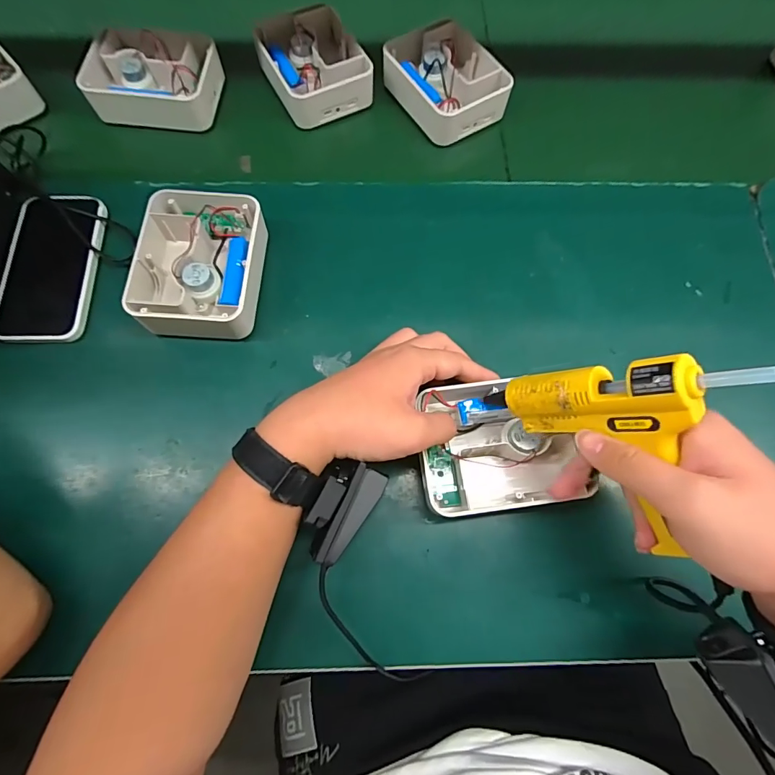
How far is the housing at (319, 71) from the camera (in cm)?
48.0
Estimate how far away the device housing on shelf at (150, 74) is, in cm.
46.8
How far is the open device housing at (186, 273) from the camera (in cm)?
38.3
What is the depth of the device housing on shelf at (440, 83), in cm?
48.0
